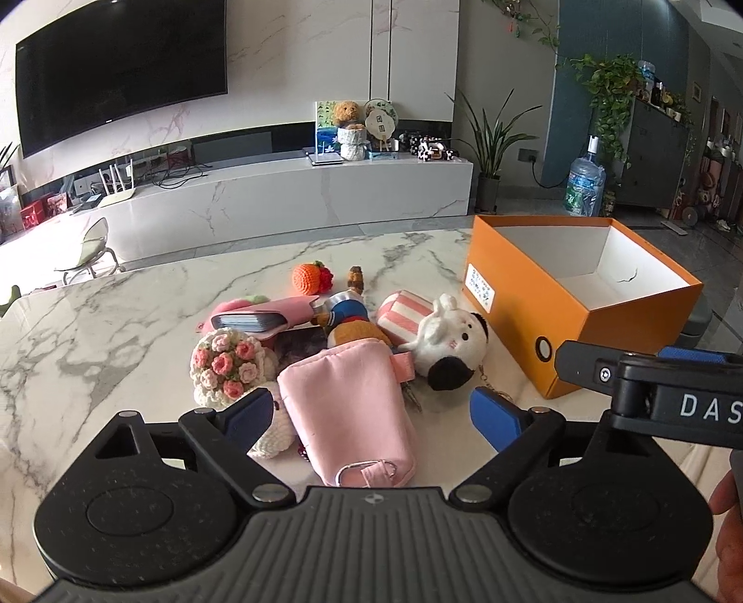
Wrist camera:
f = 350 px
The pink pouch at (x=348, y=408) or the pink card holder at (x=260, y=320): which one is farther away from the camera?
pink card holder
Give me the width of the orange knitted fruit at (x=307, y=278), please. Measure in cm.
5.6
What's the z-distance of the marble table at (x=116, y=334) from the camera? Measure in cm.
39.4
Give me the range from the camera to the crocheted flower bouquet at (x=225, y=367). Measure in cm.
25.7
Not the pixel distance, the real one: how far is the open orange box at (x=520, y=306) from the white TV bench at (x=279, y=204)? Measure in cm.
138.4
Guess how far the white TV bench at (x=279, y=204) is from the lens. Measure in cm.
151.0
